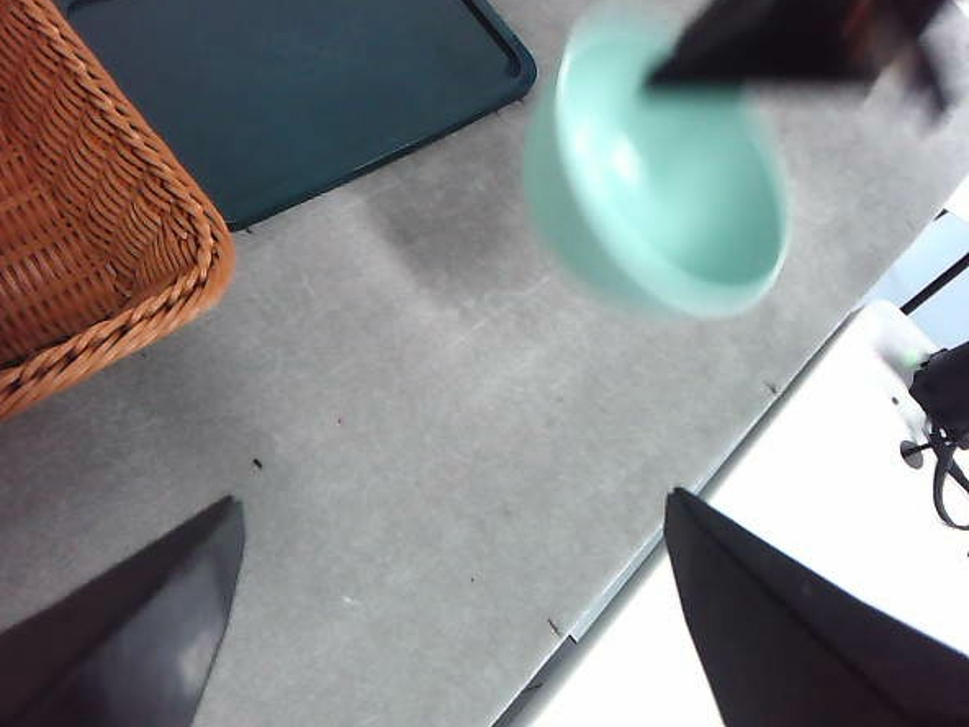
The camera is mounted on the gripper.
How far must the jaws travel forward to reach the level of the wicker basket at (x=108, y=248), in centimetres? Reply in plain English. Around 22.4 cm to go.
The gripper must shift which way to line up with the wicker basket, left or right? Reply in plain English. Left.
